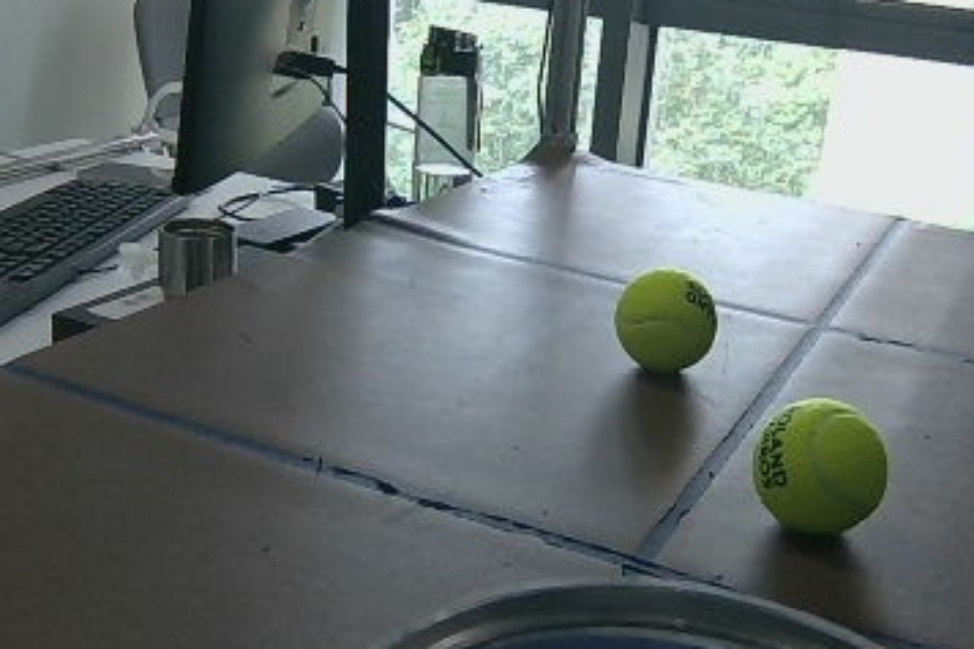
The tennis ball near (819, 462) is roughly six centimetres across.
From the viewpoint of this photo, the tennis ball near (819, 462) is sixty-two centimetres away.
